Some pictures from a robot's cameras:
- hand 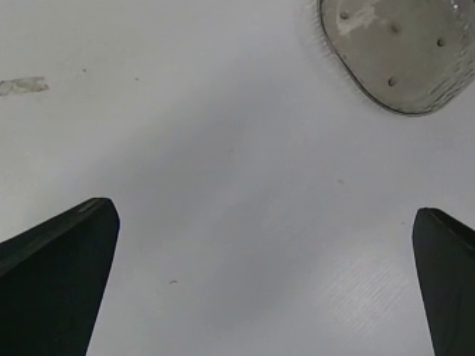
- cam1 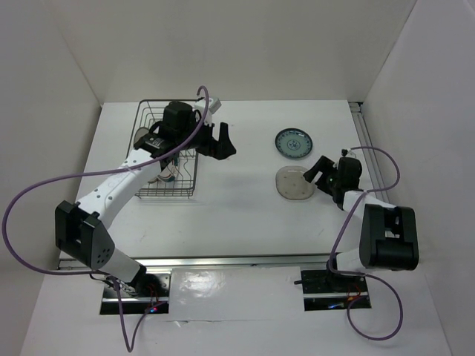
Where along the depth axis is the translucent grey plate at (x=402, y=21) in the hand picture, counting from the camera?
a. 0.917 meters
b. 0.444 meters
b. 0.444 meters
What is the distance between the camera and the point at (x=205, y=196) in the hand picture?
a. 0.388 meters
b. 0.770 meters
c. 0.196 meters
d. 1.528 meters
a. 0.388 meters
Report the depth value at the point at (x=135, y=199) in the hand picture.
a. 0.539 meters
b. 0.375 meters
b. 0.375 meters
